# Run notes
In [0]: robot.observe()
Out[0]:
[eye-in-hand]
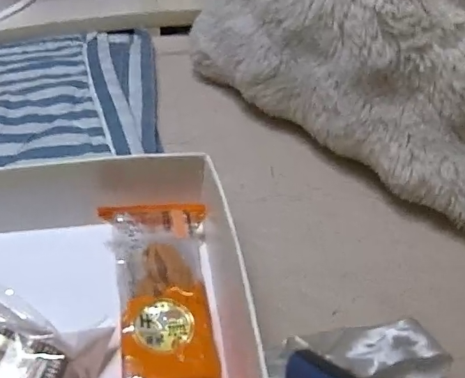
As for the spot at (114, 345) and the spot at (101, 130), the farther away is the spot at (101, 130).
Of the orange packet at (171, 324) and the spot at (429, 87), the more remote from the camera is the spot at (429, 87).
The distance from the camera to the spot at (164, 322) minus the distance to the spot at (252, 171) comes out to -15.1 cm.
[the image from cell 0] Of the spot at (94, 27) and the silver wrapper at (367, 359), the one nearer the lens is the silver wrapper at (367, 359).
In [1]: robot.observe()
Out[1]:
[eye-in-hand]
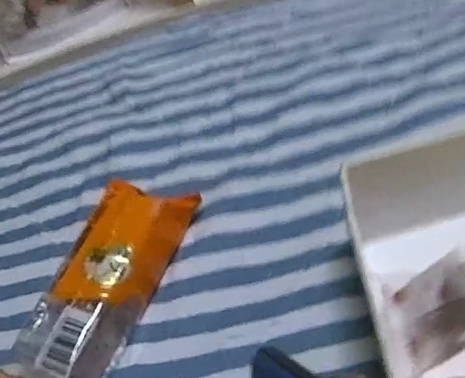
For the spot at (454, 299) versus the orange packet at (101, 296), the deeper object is the orange packet at (101, 296).
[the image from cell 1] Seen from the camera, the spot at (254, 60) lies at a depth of 36.1 cm.
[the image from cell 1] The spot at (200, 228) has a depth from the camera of 26.8 cm.
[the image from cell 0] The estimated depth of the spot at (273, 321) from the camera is 29.9 cm.
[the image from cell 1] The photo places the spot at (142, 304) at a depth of 24.0 cm.
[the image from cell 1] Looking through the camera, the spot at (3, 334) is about 24.2 cm away.
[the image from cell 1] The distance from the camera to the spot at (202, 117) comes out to 32.8 cm.
